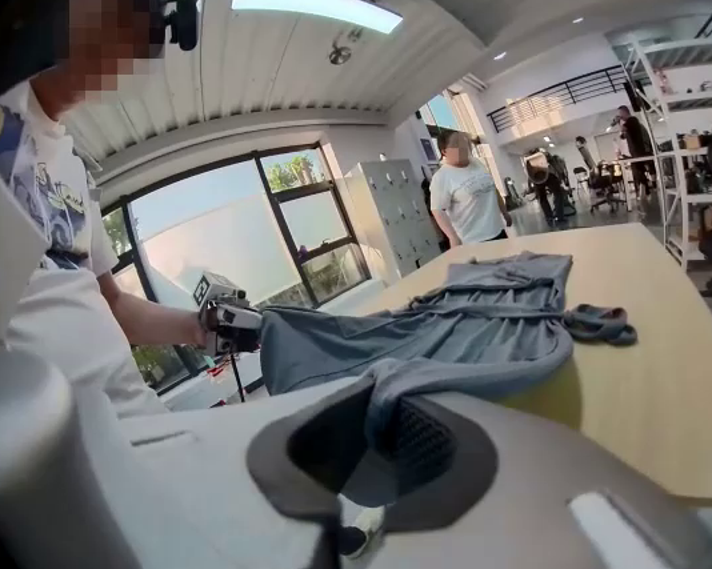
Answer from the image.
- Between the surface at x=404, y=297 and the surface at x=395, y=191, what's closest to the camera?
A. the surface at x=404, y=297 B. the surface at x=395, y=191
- A.
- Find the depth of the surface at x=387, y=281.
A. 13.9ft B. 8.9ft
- B.
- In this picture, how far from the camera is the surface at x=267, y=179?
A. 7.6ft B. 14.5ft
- A.
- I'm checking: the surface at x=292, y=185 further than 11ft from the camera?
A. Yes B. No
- B.
